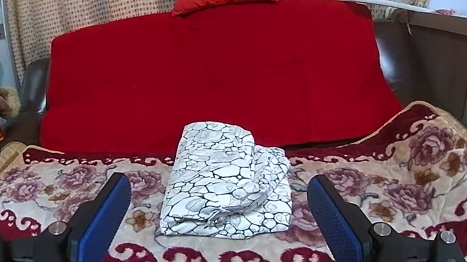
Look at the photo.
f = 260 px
The true width of the large white garment is 25.4 cm.
The distance of the red cloth at pixel (291, 70) from the large white garment at pixel (228, 187) is about 53.2 cm.
Of the large white garment and the red cloth at pixel (291, 70), the one with the larger depth is the red cloth.
The depth at the flowered blanket at pixel (423, 175) is 46.2 cm.
